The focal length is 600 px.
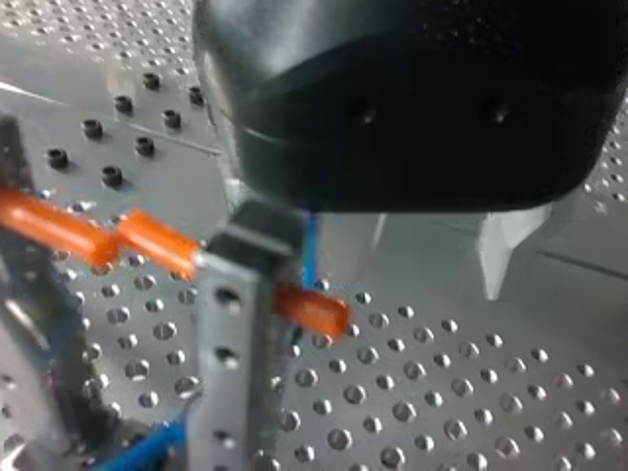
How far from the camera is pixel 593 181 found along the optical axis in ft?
1.16

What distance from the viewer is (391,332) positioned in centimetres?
25.3

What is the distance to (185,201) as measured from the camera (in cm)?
30.0

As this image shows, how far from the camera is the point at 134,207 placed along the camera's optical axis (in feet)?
0.96

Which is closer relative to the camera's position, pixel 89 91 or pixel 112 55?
pixel 89 91

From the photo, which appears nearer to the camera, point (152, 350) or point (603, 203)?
point (152, 350)

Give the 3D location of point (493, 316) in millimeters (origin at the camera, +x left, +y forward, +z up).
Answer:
(-81, 266, -37)

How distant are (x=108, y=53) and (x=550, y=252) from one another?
298 millimetres

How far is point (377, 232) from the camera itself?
299 mm

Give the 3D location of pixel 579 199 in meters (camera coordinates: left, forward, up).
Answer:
(-0.154, 0.340, 0.021)

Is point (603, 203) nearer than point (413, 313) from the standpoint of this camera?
No

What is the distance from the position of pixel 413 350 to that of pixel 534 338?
5.8 cm

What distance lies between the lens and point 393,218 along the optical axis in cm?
30.8

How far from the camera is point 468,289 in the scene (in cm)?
27.6

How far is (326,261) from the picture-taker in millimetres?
280

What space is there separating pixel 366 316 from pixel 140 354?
0.09 metres

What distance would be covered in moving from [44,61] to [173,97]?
8.5cm
